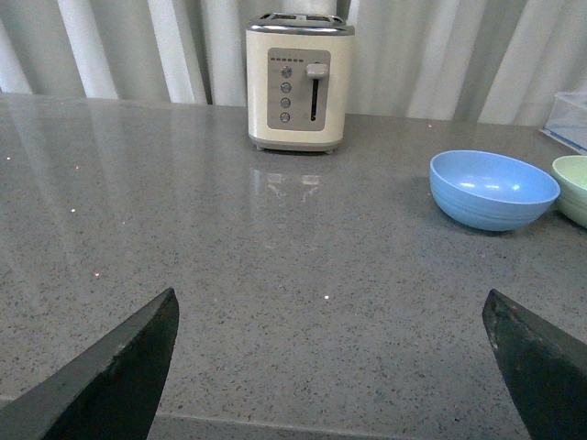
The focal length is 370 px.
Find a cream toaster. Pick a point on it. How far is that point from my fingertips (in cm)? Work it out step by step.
Where the fingertips would meet: pixel (325, 302), depth ≈ 10.2 cm
Cream toaster: pixel (298, 52), depth ≈ 48.1 cm
Forward = object depth − fingertip depth = 48.1 − 10.2 = 37.9 cm
Right of the fingertips ≈ -0.2 cm
Down from the fingertips ≈ -24.9 cm
Total distance = √(forward² + right² + down²) = √(37.9² + (-0.2)² + (-24.9)²) = 45.3 cm
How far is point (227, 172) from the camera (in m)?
0.513
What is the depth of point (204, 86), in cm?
79.3
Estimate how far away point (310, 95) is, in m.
0.513
